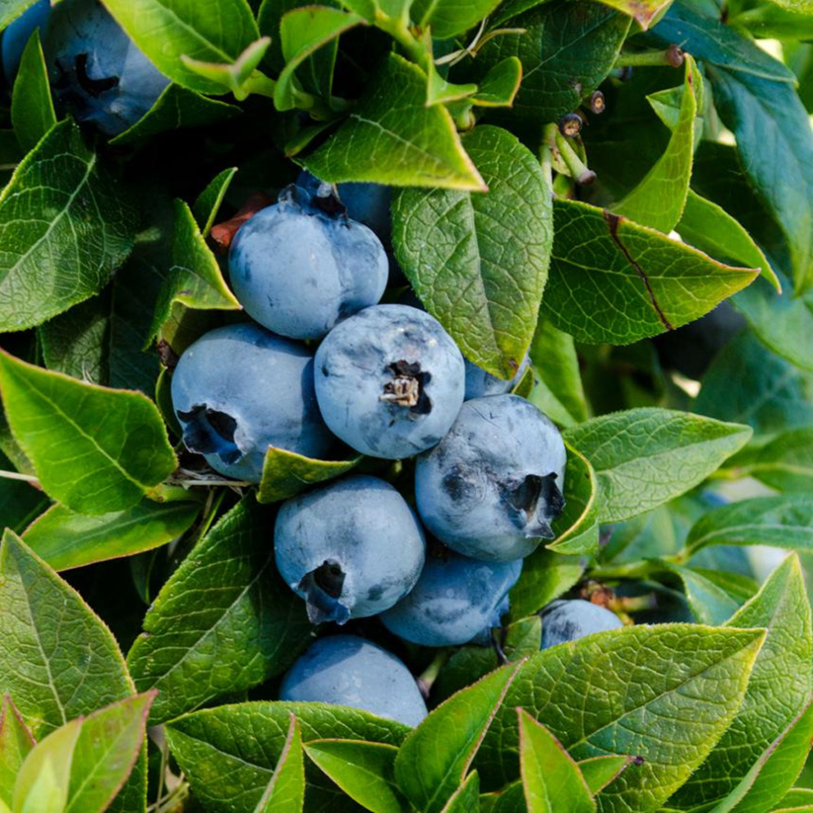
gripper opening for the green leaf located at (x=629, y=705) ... 2cm
